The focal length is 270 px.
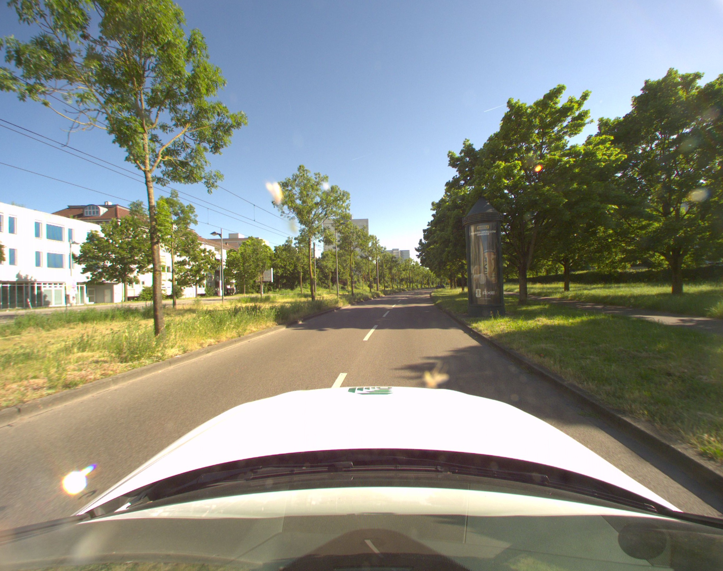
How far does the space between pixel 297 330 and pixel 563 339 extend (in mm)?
7669

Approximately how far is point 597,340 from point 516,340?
144 cm

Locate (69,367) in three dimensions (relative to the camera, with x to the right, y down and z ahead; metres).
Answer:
(-4.66, 1.30, 4.24)

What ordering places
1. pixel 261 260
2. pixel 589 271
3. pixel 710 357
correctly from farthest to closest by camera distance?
pixel 589 271 > pixel 261 260 > pixel 710 357

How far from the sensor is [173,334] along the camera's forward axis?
6250mm

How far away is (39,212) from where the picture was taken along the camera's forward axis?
3148cm

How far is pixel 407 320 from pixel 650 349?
25.4 feet

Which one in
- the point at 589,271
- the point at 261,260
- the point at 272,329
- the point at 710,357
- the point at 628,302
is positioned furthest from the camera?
the point at 589,271

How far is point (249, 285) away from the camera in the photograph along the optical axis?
182 feet

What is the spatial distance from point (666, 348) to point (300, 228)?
55.9 ft

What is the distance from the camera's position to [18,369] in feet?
15.5

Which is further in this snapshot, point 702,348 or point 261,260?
point 261,260

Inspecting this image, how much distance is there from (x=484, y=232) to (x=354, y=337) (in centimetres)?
726

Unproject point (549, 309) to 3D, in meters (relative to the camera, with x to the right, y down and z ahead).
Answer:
(7.78, 1.09, 11.52)

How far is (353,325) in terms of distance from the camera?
10465mm

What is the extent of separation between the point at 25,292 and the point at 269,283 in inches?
1331

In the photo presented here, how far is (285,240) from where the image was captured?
123 feet

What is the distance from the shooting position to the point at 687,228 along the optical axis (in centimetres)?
1512

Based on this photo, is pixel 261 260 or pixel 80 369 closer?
pixel 80 369

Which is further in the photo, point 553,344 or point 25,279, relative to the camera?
point 25,279

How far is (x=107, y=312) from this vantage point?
40.6 feet

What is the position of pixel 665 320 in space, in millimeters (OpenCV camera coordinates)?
(9165, 1104, 8283)

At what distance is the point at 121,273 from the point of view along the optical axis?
30085mm
